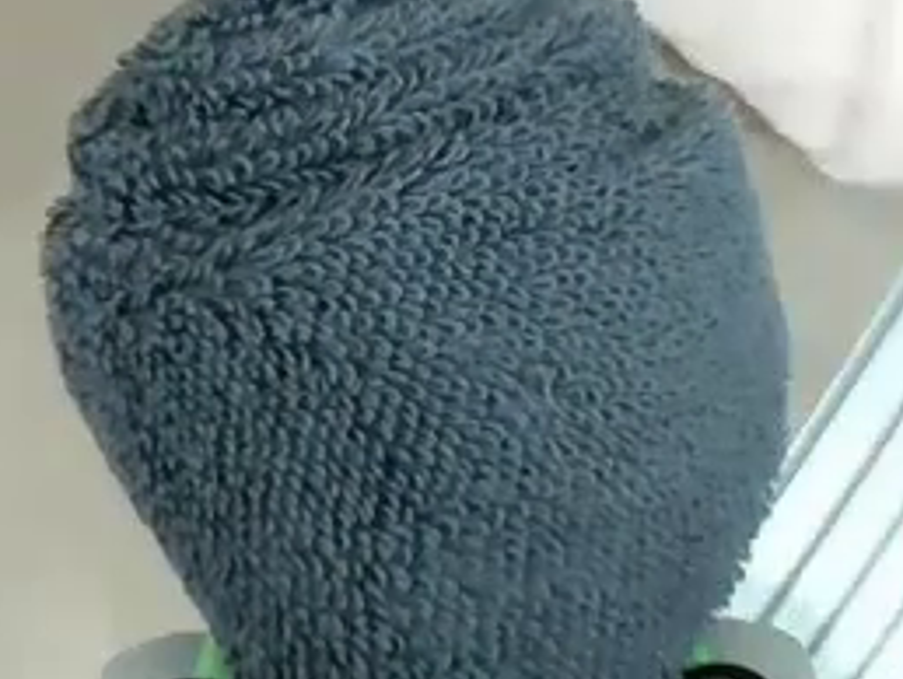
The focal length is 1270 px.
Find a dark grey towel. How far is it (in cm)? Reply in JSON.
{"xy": [418, 309], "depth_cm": 9.4}
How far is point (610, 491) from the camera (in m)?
0.10
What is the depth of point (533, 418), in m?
0.10
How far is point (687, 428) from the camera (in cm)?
10.1
